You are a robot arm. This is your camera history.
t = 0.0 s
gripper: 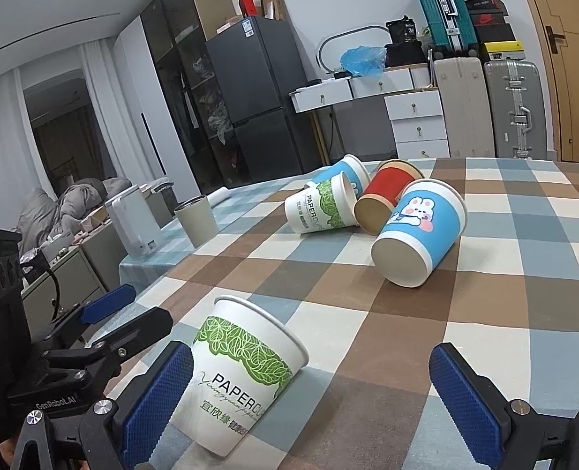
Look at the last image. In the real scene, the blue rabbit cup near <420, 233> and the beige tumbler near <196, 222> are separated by 21.9 in, point to point.
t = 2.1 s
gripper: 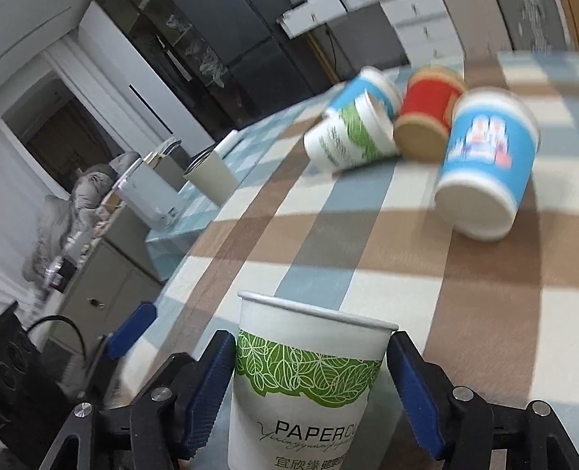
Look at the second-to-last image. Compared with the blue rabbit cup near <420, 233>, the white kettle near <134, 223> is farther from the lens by 27.1 in.
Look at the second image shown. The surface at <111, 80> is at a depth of 121.5 in.
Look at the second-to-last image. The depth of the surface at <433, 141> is 64.2 in.
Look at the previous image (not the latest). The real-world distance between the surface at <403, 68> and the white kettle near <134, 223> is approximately 68.5 in.
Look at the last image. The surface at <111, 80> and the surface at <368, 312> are 178.1 in apart.
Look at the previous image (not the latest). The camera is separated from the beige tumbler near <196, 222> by 26.2 in.
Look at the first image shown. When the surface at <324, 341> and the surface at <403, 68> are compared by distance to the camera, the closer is the surface at <324, 341>.
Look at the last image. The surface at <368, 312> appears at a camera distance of 7.2 in.
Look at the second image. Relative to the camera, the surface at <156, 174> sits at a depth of 35.8 in.
